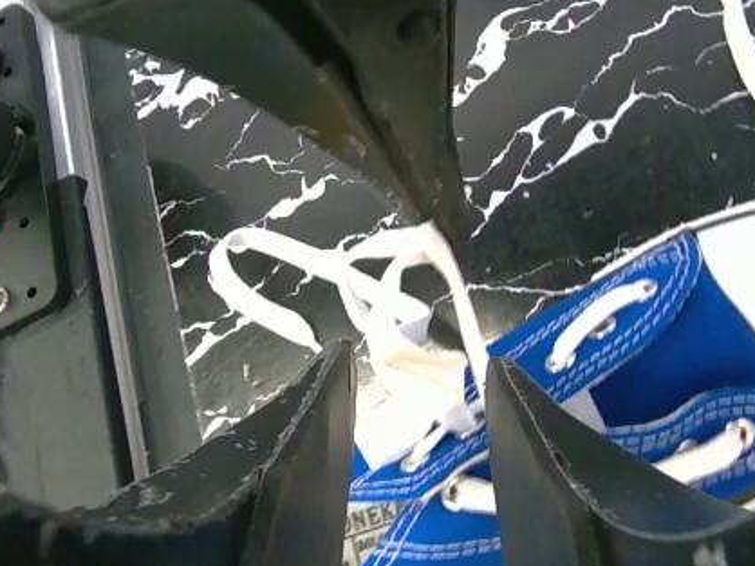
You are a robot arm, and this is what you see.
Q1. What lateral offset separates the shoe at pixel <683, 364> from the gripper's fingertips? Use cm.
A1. Lining my fingers up with the shoe at pixel <683, 364> takes a sideways move of 8 cm to the right.

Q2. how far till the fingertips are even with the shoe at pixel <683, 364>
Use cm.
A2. Along the tool axis, the shoe at pixel <683, 364> sits beyond the tool tip by 3 cm.

